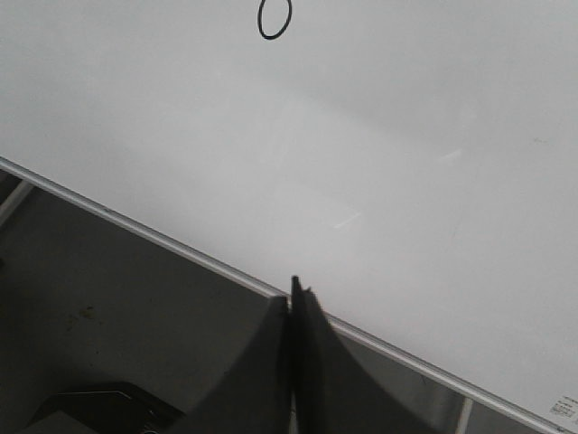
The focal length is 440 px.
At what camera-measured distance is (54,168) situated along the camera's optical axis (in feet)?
1.665

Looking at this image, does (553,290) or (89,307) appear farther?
(89,307)

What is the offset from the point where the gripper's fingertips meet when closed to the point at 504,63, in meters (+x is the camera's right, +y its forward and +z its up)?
(0.138, 0.174, 0.125)

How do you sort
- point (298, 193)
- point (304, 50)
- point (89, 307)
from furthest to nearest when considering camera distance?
point (89, 307) > point (298, 193) > point (304, 50)

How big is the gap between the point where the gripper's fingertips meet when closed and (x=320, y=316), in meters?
0.021

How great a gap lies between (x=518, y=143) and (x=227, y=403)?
304 mm

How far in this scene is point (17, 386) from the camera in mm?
947

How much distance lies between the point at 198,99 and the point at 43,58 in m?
0.183

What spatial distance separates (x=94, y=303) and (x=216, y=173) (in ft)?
2.450

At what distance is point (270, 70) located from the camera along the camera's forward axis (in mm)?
355

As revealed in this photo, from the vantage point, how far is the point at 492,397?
1.370 feet

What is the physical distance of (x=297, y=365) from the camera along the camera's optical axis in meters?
0.089

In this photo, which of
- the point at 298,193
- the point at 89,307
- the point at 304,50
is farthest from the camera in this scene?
the point at 89,307

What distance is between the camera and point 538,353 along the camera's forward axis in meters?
0.376

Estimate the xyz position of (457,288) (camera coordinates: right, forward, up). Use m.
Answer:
(0.143, 0.385, -0.070)

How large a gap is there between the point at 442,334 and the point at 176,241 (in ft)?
0.942

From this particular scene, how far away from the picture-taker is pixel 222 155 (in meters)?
0.416

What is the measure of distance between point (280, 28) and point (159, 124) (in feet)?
0.534

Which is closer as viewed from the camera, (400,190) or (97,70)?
(400,190)

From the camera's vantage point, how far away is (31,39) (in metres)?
0.448

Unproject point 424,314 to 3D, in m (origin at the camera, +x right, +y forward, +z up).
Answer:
(0.121, 0.408, -0.098)

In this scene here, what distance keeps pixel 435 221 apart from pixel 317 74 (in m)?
0.152

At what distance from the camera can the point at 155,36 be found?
39.4cm

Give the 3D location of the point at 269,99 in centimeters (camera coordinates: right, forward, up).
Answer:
(-1.9, 36.9, 9.0)

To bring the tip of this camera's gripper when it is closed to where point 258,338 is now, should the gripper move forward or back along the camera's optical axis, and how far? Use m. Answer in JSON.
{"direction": "back", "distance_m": 0.028}

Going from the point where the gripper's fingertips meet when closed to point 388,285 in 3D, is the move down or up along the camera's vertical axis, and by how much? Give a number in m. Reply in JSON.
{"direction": "down", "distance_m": 0.040}
